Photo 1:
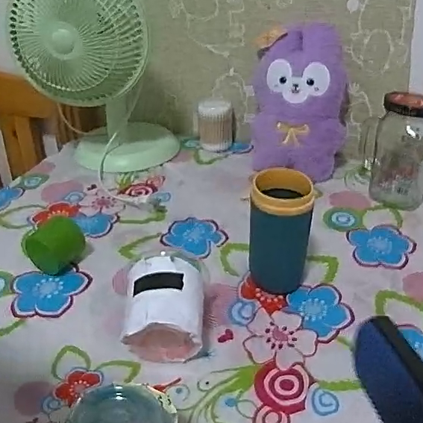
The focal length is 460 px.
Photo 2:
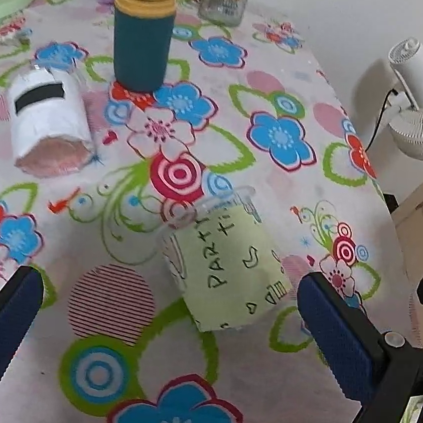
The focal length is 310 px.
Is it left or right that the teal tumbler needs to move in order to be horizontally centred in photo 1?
left
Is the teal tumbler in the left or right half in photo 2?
left
